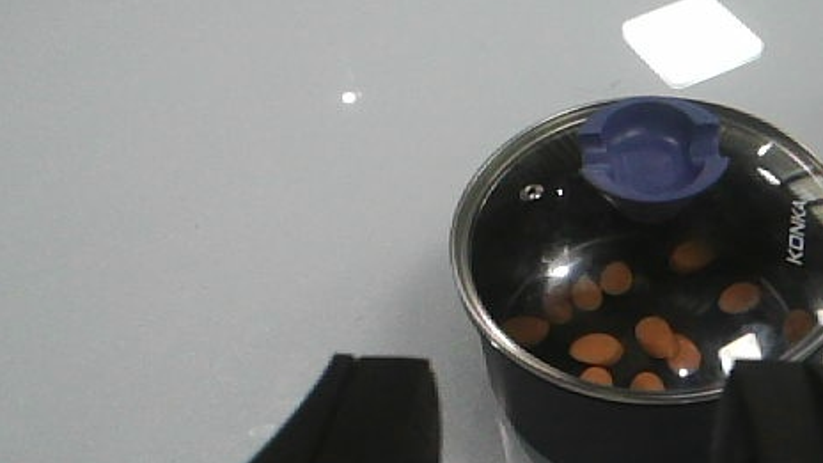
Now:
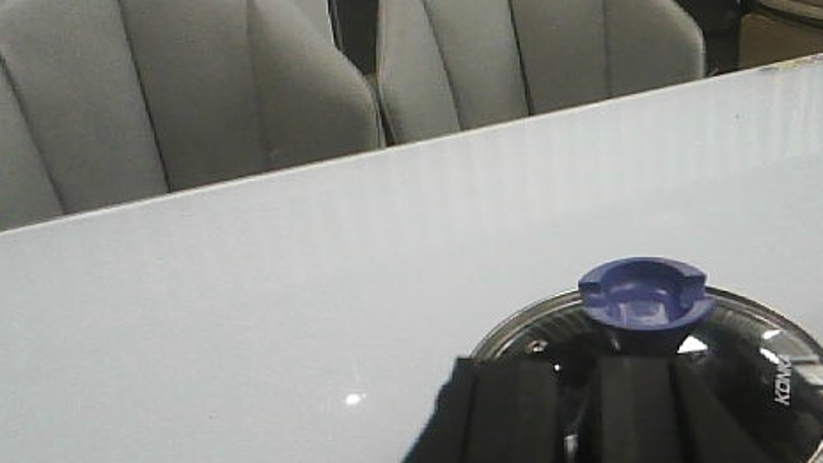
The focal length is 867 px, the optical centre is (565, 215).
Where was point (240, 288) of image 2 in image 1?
[211, 69]
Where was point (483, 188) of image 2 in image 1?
out of view
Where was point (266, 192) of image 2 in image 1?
out of view
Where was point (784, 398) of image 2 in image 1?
[797, 256]
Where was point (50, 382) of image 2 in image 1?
[28, 187]
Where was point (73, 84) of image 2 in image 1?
out of view
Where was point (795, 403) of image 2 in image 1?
[808, 261]
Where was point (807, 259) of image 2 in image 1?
out of view
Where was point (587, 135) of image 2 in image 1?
out of view
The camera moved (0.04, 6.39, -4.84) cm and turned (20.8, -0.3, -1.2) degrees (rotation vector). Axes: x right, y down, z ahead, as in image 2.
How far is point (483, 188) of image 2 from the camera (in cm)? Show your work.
Match in image 1: out of view, so can't triangulate
Depth by eye ~ 81.9 cm
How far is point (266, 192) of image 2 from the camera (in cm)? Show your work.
Match in image 1: out of view, so can't triangulate
Depth by eye ~ 83.7 cm
